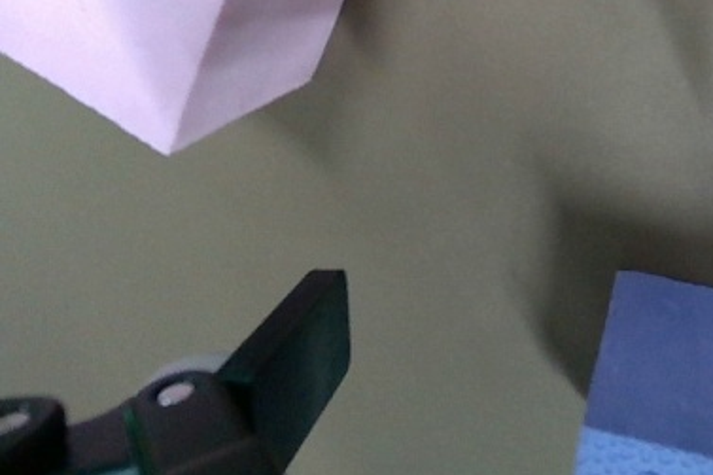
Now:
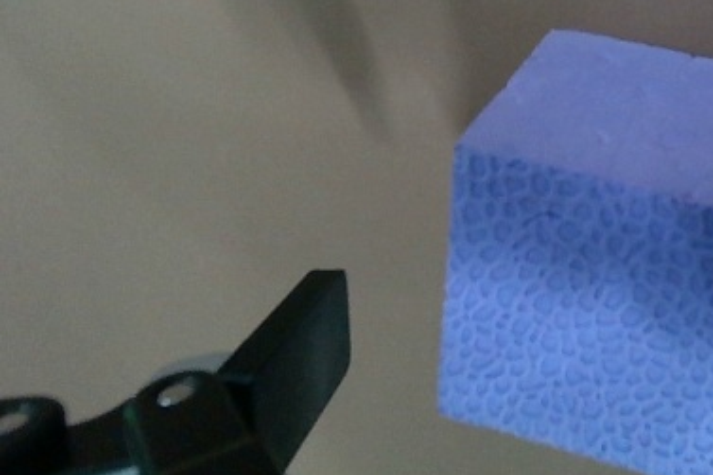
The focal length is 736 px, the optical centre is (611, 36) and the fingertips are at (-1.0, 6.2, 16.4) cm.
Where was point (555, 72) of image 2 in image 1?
[633, 329]
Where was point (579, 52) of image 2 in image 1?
[646, 299]
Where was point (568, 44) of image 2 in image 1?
[635, 290]
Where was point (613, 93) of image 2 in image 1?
[680, 350]
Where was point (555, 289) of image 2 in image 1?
out of view
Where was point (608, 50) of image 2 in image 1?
[666, 295]
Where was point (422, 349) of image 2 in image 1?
out of view
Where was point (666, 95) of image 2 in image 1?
out of view
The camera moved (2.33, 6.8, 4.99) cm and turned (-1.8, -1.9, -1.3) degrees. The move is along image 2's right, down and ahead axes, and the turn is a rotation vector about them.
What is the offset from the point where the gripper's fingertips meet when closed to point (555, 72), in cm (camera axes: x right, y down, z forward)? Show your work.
In image 1: (633, 329)
Lens distortion: small
With the camera's turn undone = (633, 329) rotated by (1.8, 1.9, 1.3) degrees = (651, 304)
Disparity in y = 304 − 72 = 232 px
Pixels from centre = 304 − 36 = 268 px
Depth = (focal length × move down − pixels from centre × move ahead) ÷ disparity = (736 × 6.8 − 268 × 4.99) ÷ 232 = (5004.8 − 1337.32) ÷ 232 = 3667.48 ÷ 232 = 15.8 cm
Right of the camera = (x − centre x) × depth ÷ focal length = (555 − 611) × 15.8 ÷ 736 = -1.2 cm
Down from the camera = (y − centre y) × depth ÷ focal length = (72 − 36) × 15.8 ÷ 736 = 0.8 cm
Offset = (right, down, depth) − fingertips = (-1.2, 0.8, 15.8) − (-1.0, 6.2, 16.4) = (-0.2, -5.4, -0.6) cm
Between the fingers? no
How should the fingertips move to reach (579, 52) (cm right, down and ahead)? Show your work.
In image 1: (646, 299)
Lens distortion: small
With the camera's turn undone = (646, 299) rotated by (1.8, 1.9, 1.3) degrees = (664, 275)
Disparity in y = 275 − 52 = 223 px
Pixels from centre = 275 − 36 = 239 px
Depth = (focal length × move down − pixels from centre × move ahead) ÷ disparity = (736 × 6.8 − 239 × 4.99) ÷ 223 = (5004.8 − 1192.61) ÷ 223 = 3812.19 ÷ 223 = 17.1 cm
Right of the camera = (x − centre x) × depth ÷ focal length = (579 − 611) × 17.1 ÷ 736 = -0.7 cm
Down from the camera = (y − centre y) × depth ÷ focal length = (52 − 36) × 17.1 ÷ 736 = 0.4 cm
Offset = (right, down, depth) − fingertips = (-0.7, 0.4, 17.1) − (-1.0, 6.2, 16.4) = (0.3, -5.8, 0.7) cm
Between the fingers? no
